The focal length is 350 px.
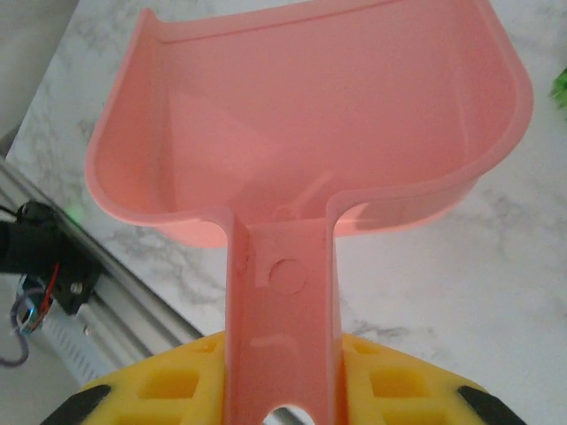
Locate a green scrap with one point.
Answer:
[560, 84]

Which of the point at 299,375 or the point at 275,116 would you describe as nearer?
the point at 299,375

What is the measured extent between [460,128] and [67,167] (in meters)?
0.509

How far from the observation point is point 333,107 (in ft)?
0.471

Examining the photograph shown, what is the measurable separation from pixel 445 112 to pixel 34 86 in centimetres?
71.8

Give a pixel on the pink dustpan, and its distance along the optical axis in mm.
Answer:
[310, 115], 145 mm

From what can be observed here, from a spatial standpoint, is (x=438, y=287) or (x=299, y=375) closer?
(x=299, y=375)

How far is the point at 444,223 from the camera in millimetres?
240

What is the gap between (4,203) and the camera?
0.542 metres

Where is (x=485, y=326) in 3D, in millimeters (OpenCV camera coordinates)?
(127, 69, 216)

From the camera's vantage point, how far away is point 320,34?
15.6 cm

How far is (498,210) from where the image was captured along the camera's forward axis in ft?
0.741

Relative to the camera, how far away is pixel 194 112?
0.155 m

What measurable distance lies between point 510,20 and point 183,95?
0.787ft

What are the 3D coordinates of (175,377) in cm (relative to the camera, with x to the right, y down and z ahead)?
(-2.2, 3.3, 7.0)

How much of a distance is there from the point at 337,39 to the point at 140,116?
9.2 centimetres

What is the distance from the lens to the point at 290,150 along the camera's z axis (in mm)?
142

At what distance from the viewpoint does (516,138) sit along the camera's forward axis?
8.1 centimetres
